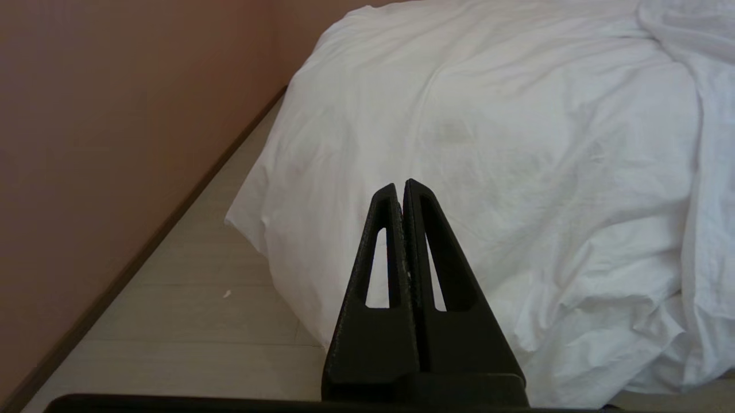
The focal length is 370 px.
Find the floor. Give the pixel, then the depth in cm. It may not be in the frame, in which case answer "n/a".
(190,322), 102.9 cm
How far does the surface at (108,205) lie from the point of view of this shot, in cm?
Looks like 112.6 cm.
